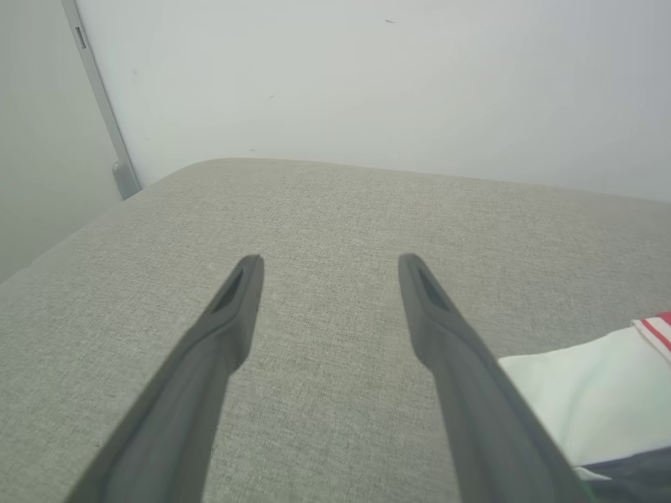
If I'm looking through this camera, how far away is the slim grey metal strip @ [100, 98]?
About 71.8 centimeters.

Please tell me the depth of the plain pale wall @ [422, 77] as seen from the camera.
The plain pale wall @ [422, 77] sits about 54.2 centimeters away.

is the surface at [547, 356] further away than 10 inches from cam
No

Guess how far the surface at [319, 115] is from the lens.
The surface at [319, 115] sits about 63.0 centimeters away.

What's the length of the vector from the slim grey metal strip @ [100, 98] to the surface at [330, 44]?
Estimated: 52.4 centimeters.

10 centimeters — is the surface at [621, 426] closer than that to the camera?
No

